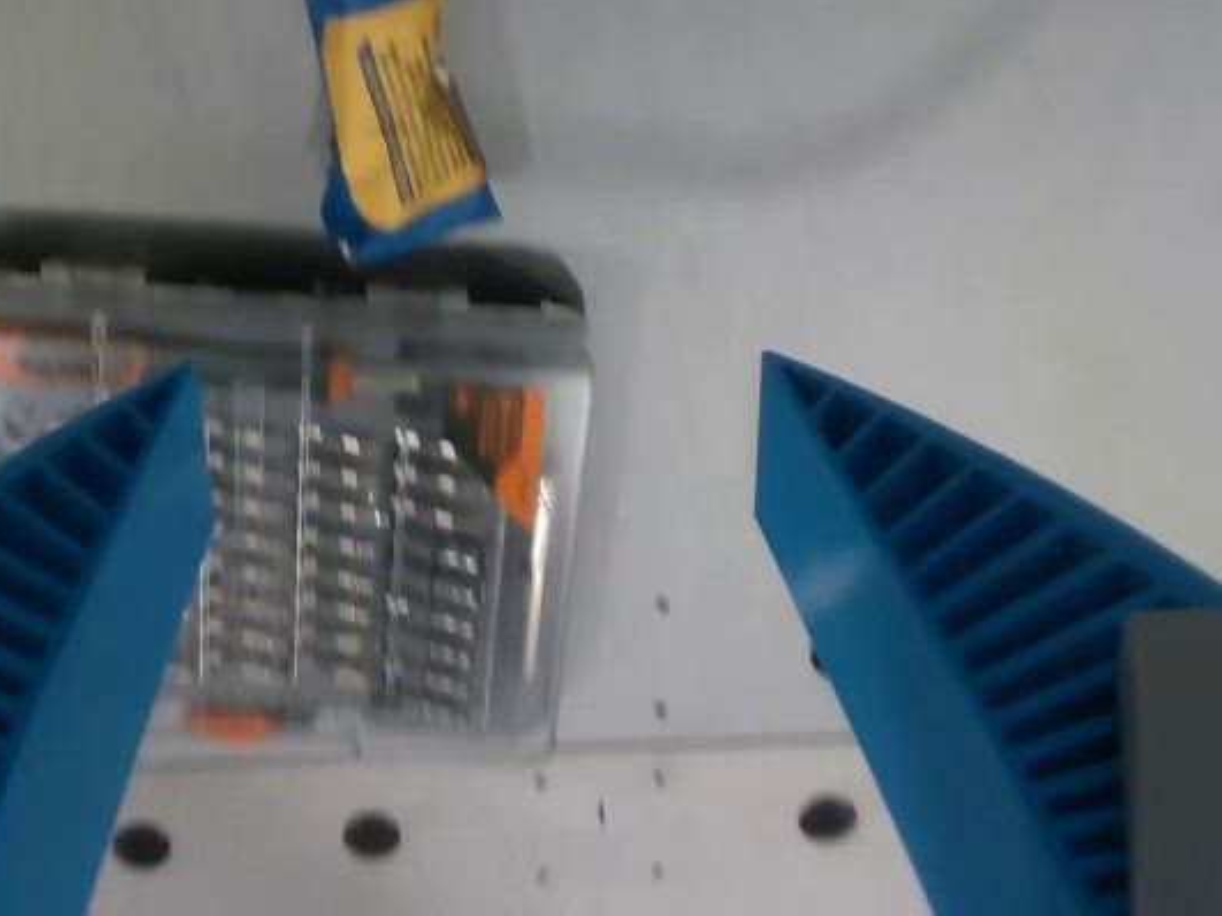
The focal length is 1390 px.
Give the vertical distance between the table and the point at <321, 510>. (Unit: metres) 0.019
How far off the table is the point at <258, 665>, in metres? 0.020
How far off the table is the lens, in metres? 0.340
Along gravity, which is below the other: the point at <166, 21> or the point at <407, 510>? point at <166, 21>
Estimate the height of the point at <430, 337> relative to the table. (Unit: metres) 0.017
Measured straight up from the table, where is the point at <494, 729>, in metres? 0.024
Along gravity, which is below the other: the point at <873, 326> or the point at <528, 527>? point at <873, 326>
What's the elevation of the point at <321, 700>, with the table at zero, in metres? 0.021
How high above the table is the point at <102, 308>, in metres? 0.017
